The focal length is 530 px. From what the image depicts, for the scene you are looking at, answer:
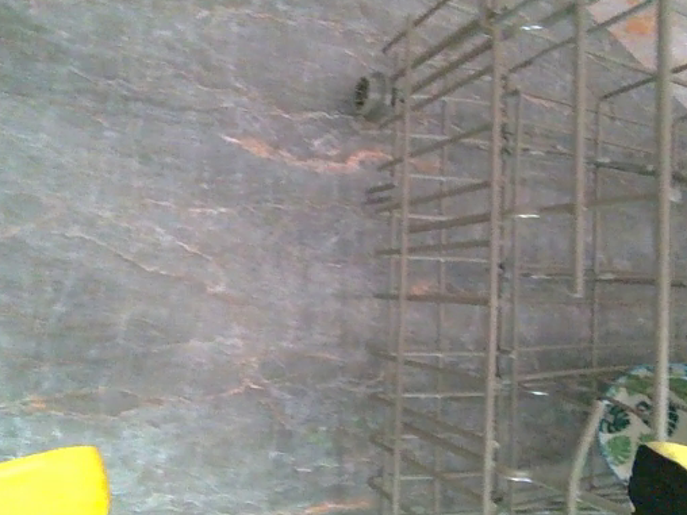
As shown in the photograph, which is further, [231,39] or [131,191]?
[231,39]

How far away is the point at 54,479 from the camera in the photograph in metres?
0.081

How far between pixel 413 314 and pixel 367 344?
0.046 meters

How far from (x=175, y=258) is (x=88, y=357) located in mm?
78

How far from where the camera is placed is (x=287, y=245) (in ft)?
1.244

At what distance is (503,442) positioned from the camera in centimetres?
45.1

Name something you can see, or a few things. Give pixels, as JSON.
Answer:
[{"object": "green floral bowl", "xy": [645, 410]}]

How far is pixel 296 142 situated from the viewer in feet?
1.270

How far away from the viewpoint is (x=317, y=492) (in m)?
0.376

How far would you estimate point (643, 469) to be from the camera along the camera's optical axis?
0.292 ft

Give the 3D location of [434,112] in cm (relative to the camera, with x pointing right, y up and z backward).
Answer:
(7.6, 11.9, -44.1)

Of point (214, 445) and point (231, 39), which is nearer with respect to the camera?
point (214, 445)

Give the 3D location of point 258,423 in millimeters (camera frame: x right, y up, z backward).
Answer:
(-58, -114, -362)

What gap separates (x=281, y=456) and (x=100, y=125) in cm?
24.7

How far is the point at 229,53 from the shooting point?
37.0 cm

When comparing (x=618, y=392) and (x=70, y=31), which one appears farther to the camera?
(x=618, y=392)

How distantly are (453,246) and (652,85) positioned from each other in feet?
1.046

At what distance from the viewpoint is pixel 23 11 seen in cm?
31.9
